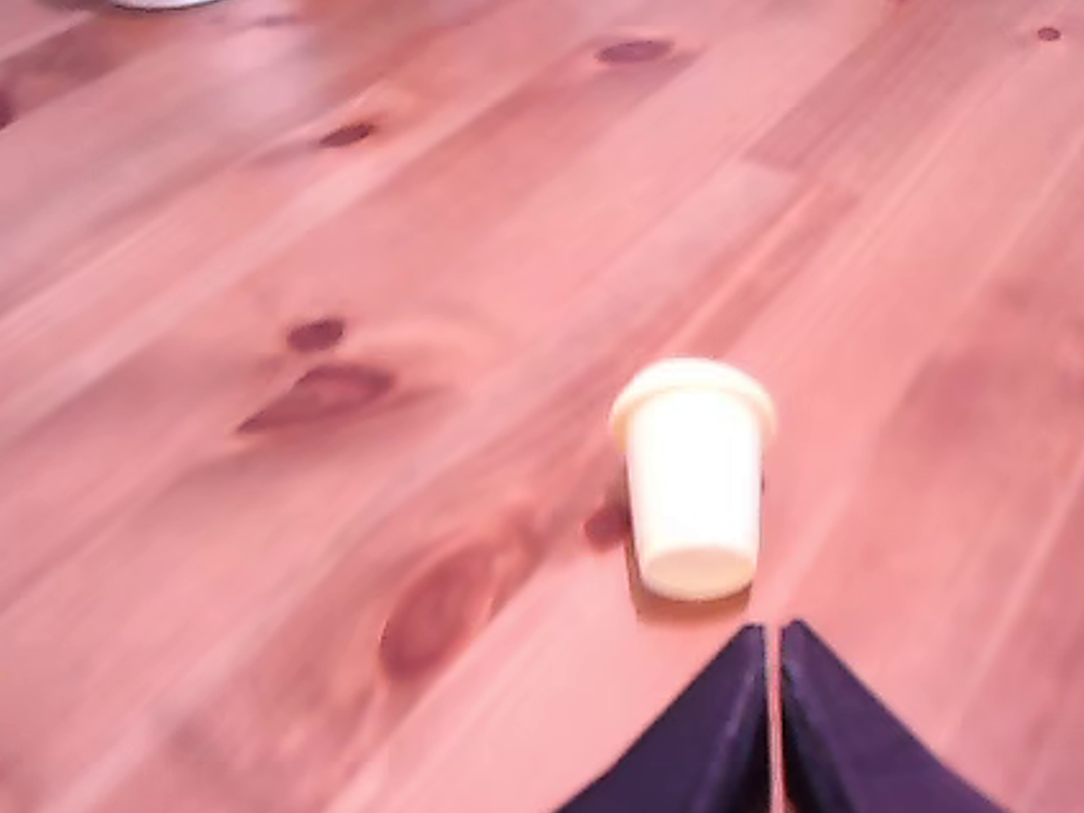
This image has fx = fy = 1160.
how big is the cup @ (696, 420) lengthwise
Roughly 5 cm
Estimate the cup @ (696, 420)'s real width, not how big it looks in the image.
Roughly 3 cm
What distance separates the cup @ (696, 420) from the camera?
Roughly 24 cm
